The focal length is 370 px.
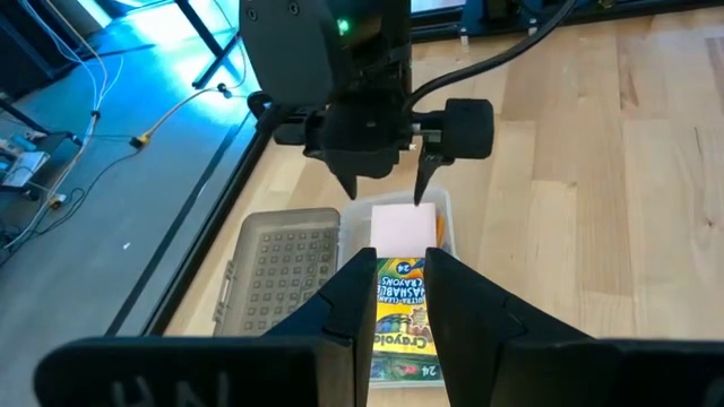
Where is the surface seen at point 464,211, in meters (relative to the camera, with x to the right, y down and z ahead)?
(0.120, 0.006, 0.442)

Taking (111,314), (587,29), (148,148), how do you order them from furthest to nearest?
(148,148) → (111,314) → (587,29)

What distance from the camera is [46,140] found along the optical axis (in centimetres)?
276.7

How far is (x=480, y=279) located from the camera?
0.270 feet

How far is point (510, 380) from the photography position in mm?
54

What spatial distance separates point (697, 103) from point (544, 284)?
29.6 cm

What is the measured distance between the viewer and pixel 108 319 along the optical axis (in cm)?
169.0

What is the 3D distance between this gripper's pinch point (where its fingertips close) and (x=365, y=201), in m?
0.383

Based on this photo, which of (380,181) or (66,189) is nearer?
(380,181)

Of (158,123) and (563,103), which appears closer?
(563,103)

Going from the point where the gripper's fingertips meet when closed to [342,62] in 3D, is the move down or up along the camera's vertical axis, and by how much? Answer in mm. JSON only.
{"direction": "up", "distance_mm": 97}

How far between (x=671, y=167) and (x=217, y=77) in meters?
2.906

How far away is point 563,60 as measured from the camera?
1.753 feet

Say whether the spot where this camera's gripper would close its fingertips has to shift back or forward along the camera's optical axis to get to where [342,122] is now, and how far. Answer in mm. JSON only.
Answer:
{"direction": "forward", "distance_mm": 148}

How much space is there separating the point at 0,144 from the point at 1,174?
0.235m

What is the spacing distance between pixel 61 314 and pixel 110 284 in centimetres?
27.3

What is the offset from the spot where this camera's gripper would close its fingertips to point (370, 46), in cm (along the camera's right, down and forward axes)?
(-0.7, -12.1, 12.2)

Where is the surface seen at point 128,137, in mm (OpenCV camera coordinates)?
(-1703, -501, 2611)

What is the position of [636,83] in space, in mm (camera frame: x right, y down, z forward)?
(352, -161, 470)

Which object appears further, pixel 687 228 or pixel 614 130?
pixel 614 130

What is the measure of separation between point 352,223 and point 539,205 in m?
0.226

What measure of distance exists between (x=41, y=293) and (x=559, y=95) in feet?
8.336

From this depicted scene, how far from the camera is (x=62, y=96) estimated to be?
342.9 centimetres

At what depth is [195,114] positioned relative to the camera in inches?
98.81

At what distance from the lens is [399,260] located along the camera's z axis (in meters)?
0.384

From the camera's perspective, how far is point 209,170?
2104 mm

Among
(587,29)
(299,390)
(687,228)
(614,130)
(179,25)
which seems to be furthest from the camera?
(179,25)
